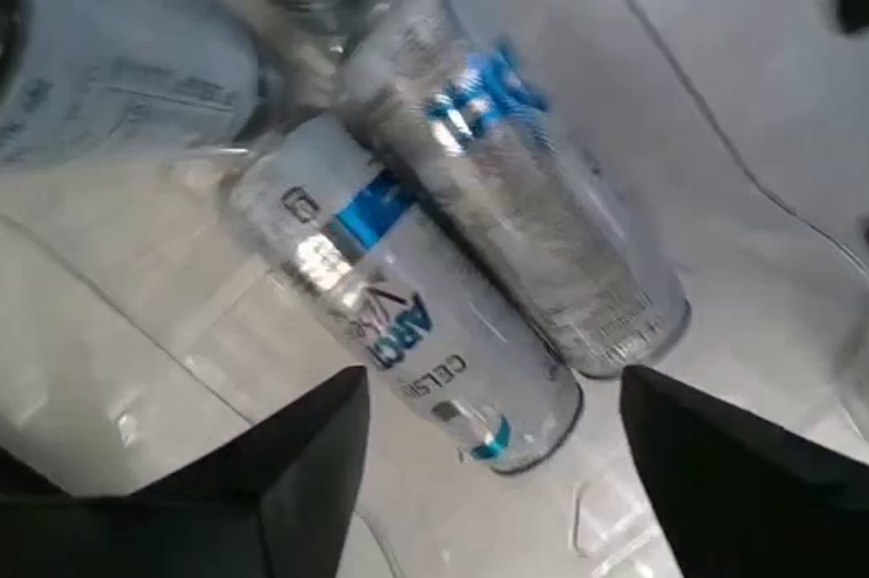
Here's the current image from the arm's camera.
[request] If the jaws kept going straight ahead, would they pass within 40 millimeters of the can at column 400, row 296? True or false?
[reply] true
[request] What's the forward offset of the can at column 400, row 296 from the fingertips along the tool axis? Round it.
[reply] about 0.07 meters
